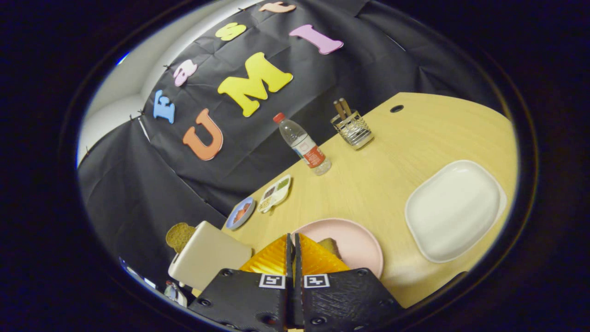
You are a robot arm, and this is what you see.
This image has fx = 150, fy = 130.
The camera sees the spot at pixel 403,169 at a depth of 10 in.
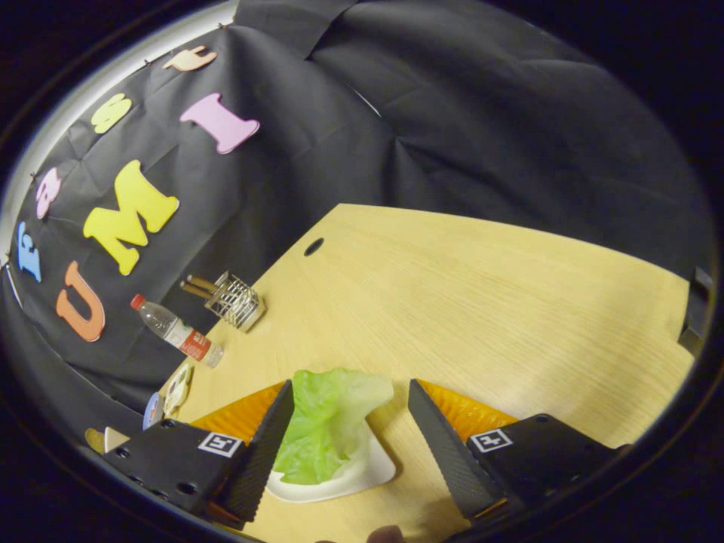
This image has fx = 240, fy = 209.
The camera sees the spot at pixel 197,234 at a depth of 26 in.
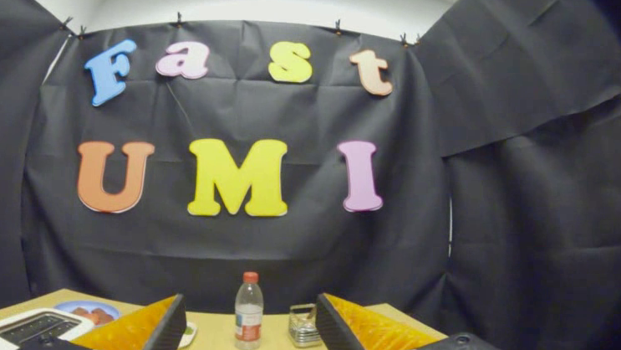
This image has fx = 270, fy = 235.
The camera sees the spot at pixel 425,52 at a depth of 49 in.
